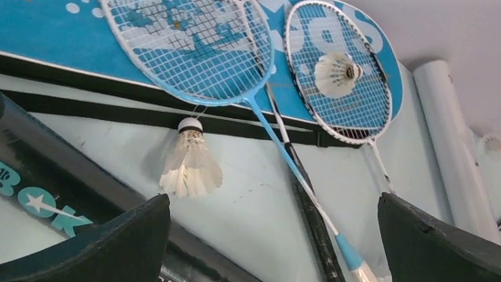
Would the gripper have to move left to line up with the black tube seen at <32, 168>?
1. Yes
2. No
1.
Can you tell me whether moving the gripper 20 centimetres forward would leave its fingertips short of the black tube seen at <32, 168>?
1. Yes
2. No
2.
